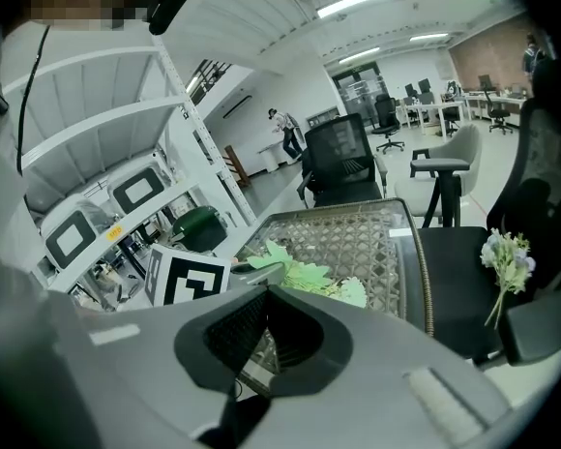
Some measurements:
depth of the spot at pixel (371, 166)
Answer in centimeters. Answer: 95.0
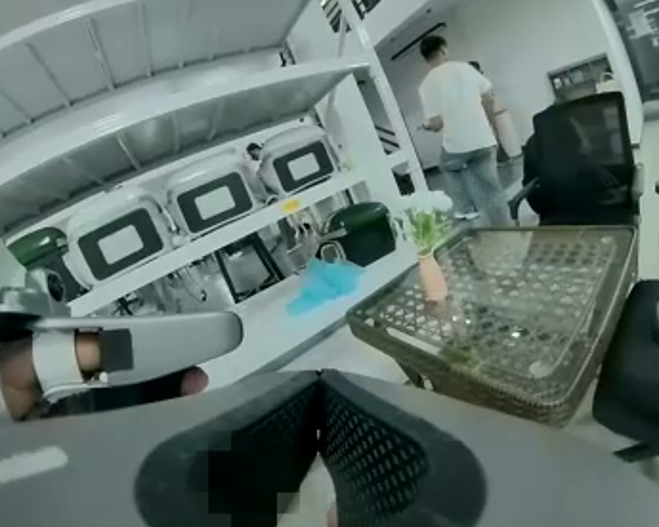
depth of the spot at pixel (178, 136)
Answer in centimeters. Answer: 104.2
